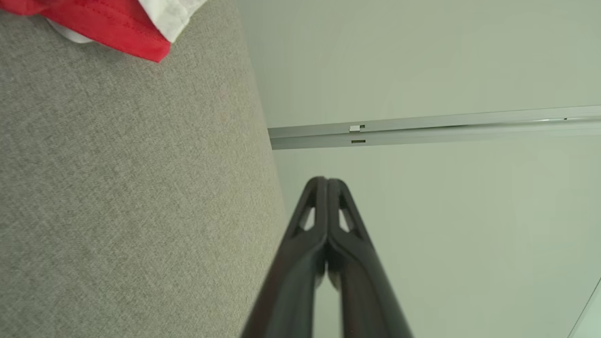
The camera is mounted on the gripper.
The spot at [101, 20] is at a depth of 5.5 in.
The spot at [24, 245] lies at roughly 5.0 in from the camera.
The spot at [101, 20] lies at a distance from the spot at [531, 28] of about 26.2 in.
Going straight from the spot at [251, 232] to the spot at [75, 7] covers 9.9 in.
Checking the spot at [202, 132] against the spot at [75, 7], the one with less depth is the spot at [75, 7].
